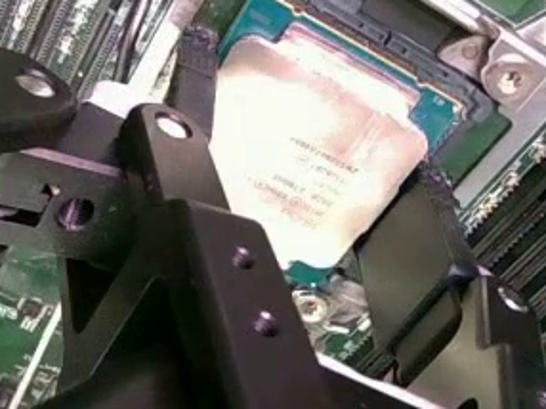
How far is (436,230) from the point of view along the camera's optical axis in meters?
0.137

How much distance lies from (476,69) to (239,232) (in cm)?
7.7

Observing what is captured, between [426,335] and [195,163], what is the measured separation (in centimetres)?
5.0

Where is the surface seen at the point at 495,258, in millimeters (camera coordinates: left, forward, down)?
(-50, 174, 12)

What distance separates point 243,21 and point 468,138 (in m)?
0.053

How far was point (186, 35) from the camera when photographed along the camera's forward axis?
0.138 m

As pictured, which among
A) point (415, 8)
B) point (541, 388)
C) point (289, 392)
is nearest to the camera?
point (289, 392)

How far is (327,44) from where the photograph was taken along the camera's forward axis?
0.142 m

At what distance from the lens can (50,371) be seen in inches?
8.11

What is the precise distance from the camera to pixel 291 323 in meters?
0.080

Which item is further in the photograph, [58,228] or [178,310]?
[58,228]

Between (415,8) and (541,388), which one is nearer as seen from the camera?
(541,388)

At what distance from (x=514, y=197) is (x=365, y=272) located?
3.8 cm

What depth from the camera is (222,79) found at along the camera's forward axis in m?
0.139

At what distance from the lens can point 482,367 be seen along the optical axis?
0.102 meters

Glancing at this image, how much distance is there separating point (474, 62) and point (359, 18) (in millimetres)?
24

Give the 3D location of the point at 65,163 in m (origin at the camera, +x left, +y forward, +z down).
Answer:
(0.027, 0.099, -0.005)

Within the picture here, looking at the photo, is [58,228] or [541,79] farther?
[541,79]

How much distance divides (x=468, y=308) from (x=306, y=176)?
0.044m

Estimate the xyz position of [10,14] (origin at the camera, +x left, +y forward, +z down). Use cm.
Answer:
(5.0, 14.2, -3.6)

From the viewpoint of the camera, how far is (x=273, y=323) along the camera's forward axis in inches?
3.11

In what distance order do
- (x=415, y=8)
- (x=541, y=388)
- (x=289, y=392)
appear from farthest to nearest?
1. (x=415, y=8)
2. (x=541, y=388)
3. (x=289, y=392)

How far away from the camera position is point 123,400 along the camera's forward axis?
6.9 cm
